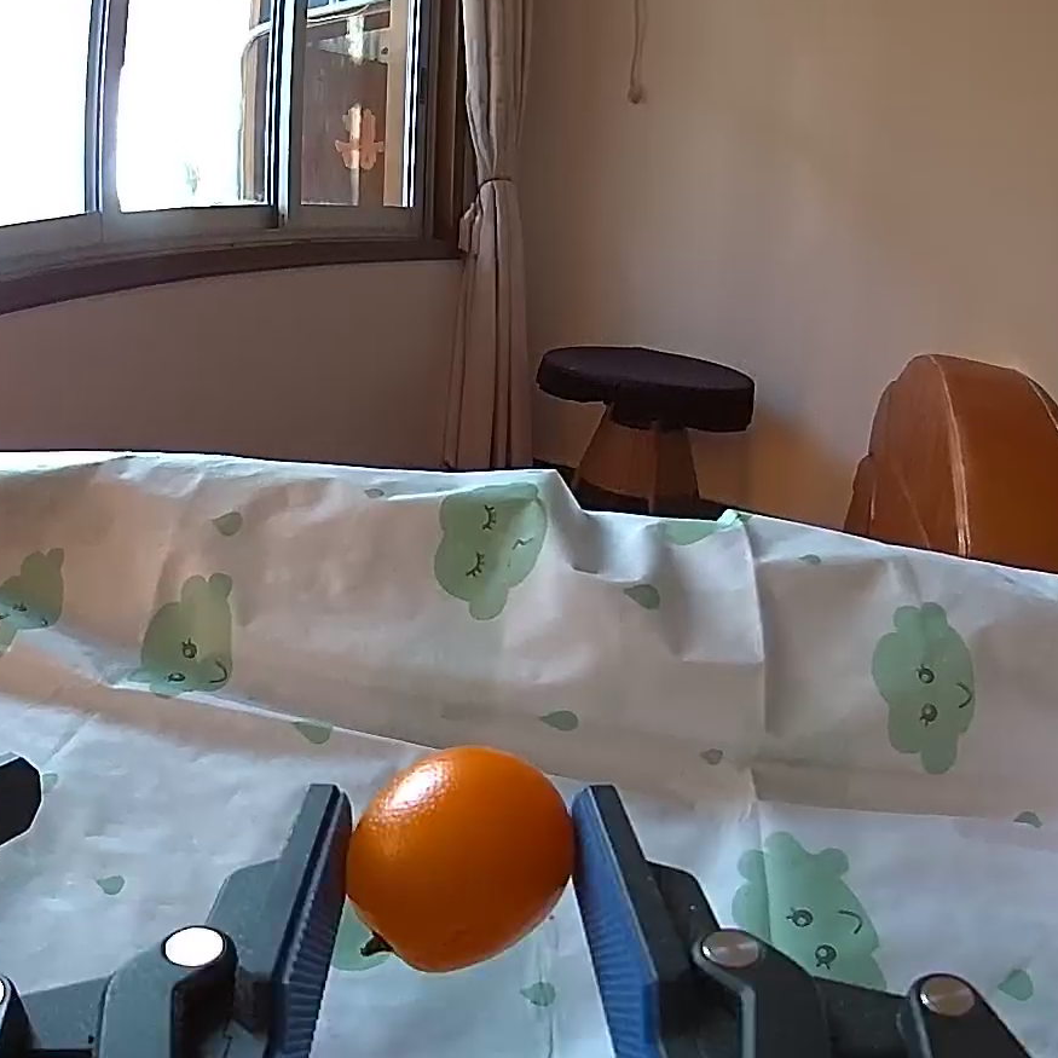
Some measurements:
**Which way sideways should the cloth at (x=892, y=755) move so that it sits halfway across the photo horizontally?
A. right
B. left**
B

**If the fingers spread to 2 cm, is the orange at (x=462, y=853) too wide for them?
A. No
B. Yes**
B

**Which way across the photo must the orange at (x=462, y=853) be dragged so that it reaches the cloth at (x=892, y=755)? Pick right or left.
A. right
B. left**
A

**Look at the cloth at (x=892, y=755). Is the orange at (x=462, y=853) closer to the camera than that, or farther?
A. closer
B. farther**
A

